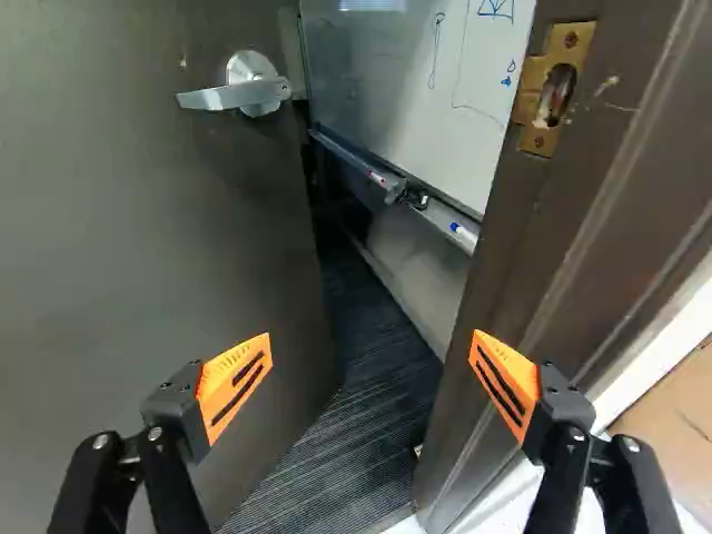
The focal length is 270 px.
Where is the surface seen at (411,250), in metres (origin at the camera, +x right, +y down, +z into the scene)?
(0.223, -0.133, 1.291)

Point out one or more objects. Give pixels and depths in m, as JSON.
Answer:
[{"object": "whiteboard", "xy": [445, 89], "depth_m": 0.648}, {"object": "brass strike plate", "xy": [543, 111], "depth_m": 0.167}, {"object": "lever handle", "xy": [239, 95], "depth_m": 0.337}]

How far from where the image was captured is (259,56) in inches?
15.27

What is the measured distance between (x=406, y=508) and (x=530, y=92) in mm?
1021

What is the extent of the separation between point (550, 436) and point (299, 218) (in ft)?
1.82

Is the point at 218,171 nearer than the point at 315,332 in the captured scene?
Yes

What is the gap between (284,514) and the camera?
0.78 metres

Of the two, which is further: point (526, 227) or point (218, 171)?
point (218, 171)

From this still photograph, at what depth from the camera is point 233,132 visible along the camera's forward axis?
0.41 meters

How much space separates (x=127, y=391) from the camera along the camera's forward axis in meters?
0.42

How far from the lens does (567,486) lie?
85 mm

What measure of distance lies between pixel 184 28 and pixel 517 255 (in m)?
0.46

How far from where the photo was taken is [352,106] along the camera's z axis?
118.1 cm

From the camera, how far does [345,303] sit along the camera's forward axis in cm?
146.3

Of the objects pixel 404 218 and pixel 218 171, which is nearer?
pixel 218 171

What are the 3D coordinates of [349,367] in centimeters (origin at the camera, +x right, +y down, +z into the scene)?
(-6.7, 39.1, 115.7)

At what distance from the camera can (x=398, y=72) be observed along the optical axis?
79.7cm

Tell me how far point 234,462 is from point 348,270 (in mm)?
1153
